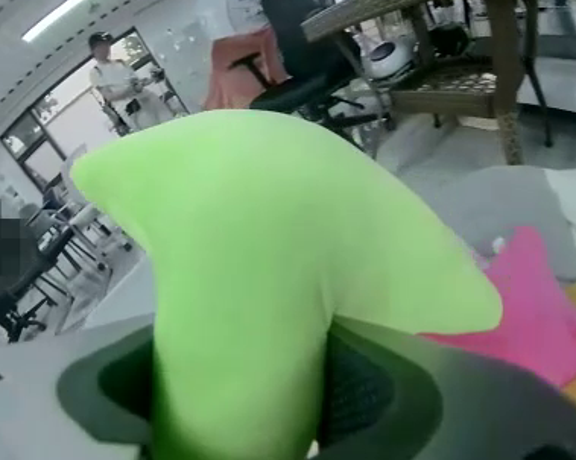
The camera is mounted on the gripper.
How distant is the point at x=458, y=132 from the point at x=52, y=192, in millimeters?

3305 millimeters

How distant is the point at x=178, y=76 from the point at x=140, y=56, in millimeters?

1089 millimeters

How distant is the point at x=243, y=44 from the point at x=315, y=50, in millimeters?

430 millimeters

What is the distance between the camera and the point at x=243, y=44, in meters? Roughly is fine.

1.09 meters

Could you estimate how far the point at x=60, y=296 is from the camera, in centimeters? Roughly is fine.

149 centimeters

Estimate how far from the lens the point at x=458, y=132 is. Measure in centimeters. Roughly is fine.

95 centimeters

